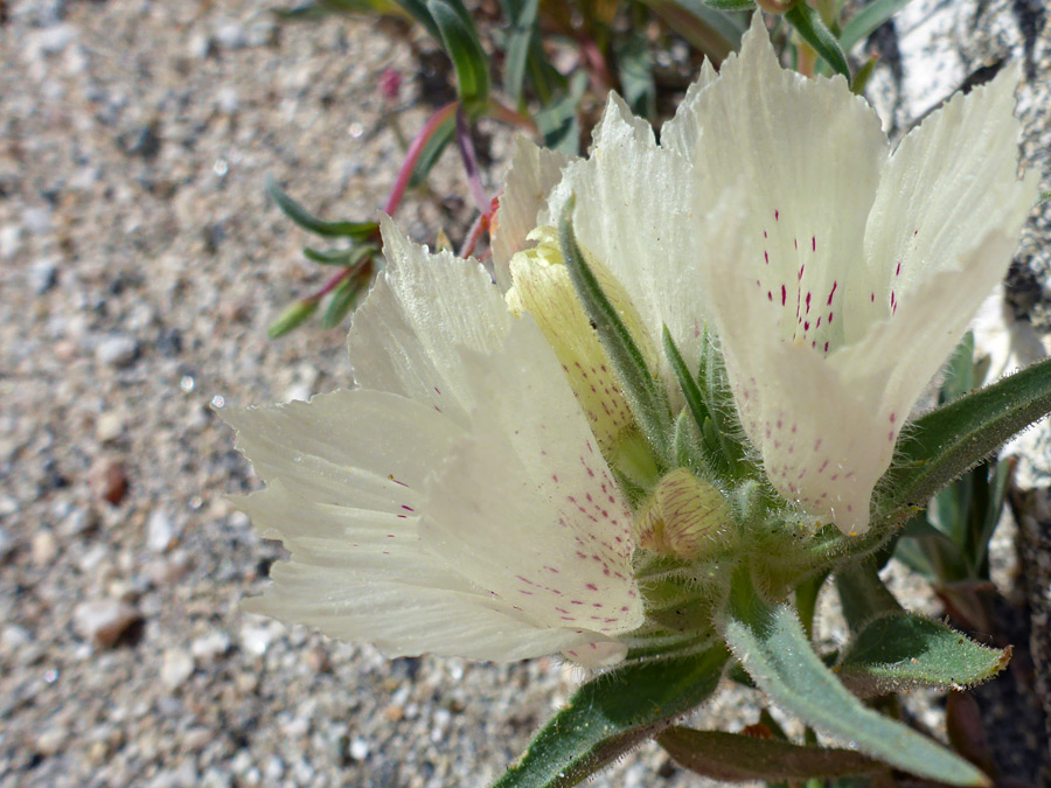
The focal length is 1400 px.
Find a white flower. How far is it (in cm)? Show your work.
Pixel: (808, 252)
Endpoints: (612, 98), (938, 364)
Size in pixels = √((938 − 612)² + (364 − 98)²) = 421 px
Physical size ≈ 3.2 cm
Distance from the camera = focal length × physical size / size in pixels = 1400 × 3.2 / 421 = 10.6 cm
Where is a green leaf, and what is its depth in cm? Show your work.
Pixel: (619, 344)
Endpoints: (565, 207), (668, 464)
Size in pixels = √((668 − 565)² + (464 − 207)²) = 277 px
Physical size ≈ 2.2 cm
Distance from the camera = focal length × physical size / size in pixels = 1400 × 2.2 / 277 = 11.1 cm
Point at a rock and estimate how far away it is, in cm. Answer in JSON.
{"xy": [103, 620], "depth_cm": 20.3}
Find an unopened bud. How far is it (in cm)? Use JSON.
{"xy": [683, 516], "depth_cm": 10.9}
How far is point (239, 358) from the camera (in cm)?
22.6
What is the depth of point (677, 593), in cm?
11.6
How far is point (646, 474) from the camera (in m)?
0.119
